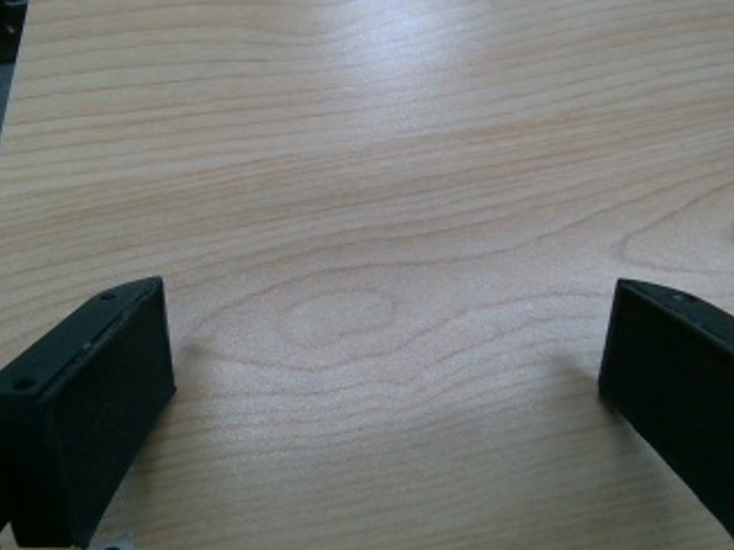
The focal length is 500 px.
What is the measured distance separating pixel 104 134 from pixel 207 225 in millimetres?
44

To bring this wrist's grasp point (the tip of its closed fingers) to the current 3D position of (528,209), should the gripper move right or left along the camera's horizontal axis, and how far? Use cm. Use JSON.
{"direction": "right", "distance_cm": 3.5}

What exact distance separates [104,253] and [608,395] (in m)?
0.113

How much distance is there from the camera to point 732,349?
0.066m

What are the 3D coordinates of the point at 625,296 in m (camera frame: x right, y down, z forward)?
(0.043, 0.004, 0.084)

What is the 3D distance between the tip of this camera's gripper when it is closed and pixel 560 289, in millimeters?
39

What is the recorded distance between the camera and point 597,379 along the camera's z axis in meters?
0.103

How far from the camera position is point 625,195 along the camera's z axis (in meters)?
0.126

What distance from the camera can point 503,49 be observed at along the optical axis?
0.152m

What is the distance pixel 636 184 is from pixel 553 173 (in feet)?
0.067

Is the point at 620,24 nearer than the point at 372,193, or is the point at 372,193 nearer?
the point at 372,193

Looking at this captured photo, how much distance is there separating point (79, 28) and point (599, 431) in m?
0.180

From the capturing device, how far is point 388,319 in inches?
4.23

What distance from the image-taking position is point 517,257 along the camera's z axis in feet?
0.383

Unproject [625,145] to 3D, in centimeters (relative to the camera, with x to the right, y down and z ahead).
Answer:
(6.8, -3.4, 13.4)

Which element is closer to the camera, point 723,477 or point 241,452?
point 723,477

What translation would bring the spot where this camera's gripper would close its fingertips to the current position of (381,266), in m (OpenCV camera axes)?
(-0.001, -0.008, 0.001)

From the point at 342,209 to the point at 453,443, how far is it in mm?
59

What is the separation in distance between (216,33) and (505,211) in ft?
0.340

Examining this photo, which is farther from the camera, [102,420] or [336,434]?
[336,434]

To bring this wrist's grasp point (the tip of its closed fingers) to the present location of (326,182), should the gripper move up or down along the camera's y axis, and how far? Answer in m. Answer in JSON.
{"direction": "up", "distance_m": 0.030}

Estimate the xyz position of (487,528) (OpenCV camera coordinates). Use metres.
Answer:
(0.021, 0.045, 0.089)

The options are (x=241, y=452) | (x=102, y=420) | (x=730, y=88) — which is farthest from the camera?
(x=730, y=88)

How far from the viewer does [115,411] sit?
6.9 centimetres

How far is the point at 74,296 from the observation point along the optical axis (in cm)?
10.6

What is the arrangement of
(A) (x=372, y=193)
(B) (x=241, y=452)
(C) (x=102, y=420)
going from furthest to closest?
(A) (x=372, y=193)
(B) (x=241, y=452)
(C) (x=102, y=420)

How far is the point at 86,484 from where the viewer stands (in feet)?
0.206
